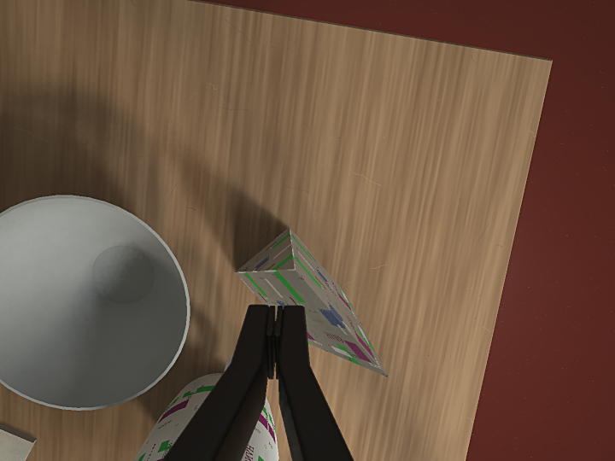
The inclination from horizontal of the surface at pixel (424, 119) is 0°.
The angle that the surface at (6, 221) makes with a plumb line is 20°.
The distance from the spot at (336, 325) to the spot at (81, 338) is 0.187 metres.
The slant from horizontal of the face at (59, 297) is 56°.
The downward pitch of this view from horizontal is 80°.
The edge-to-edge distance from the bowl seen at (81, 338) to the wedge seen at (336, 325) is 0.040 metres.
